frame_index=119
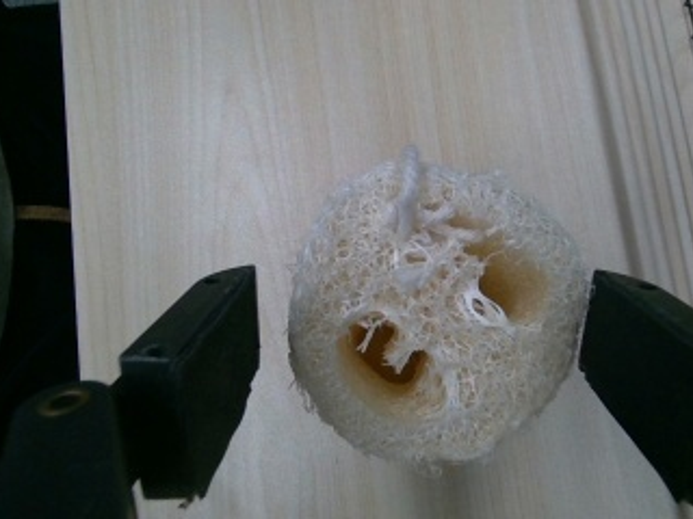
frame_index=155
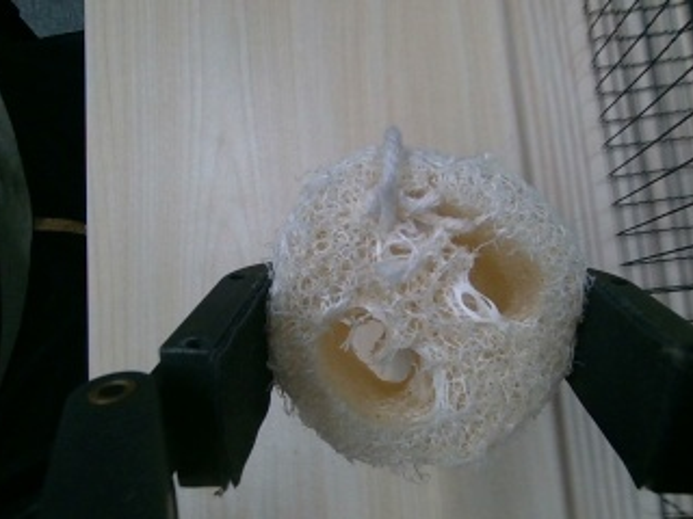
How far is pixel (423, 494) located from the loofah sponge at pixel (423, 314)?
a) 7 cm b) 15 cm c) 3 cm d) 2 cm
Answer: b)
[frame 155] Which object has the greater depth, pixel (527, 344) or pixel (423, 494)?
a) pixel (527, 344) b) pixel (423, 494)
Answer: b)
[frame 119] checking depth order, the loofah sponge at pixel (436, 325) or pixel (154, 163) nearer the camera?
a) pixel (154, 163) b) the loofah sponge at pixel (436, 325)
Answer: b)
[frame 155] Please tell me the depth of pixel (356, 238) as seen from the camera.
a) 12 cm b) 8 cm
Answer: b)
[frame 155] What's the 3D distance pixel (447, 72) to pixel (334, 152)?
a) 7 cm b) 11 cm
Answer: a)
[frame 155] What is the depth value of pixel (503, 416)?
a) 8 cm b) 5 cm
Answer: a)
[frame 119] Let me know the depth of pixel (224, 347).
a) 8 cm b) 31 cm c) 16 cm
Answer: a)
